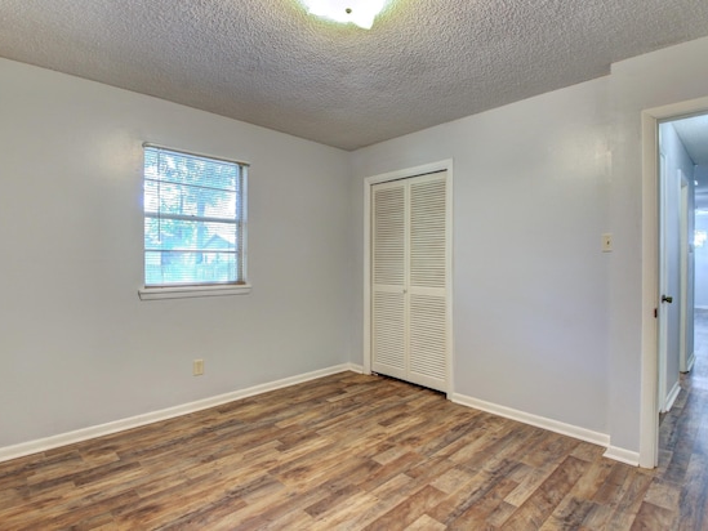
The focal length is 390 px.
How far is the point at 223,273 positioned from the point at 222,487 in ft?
5.77

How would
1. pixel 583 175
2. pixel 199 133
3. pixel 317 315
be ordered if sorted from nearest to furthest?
pixel 583 175, pixel 199 133, pixel 317 315

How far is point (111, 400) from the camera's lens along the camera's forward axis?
276 centimetres

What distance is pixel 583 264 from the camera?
103 inches

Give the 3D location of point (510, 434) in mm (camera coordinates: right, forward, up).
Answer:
(1091, 2705, -1183)

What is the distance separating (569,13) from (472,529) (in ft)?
8.13

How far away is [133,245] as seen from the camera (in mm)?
2839

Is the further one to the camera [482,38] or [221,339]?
[221,339]

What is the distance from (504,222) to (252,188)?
7.14 ft

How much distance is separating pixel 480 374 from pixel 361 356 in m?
1.42

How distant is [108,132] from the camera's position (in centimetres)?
274

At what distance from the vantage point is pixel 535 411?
287 cm

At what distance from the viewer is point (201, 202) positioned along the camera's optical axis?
10.6ft

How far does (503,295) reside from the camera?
3056 millimetres

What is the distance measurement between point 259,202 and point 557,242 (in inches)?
97.4

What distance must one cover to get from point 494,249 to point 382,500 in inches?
78.8

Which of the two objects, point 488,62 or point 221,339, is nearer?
point 488,62

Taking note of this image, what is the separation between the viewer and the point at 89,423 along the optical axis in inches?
105

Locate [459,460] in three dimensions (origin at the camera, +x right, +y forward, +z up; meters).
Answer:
(0.64, 2.35, -1.18)

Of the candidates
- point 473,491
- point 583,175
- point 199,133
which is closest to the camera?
point 473,491

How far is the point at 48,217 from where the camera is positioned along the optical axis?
2514 millimetres

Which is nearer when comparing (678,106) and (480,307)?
(678,106)

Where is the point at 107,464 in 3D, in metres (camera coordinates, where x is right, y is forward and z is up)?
(-1.46, 2.32, -1.18)
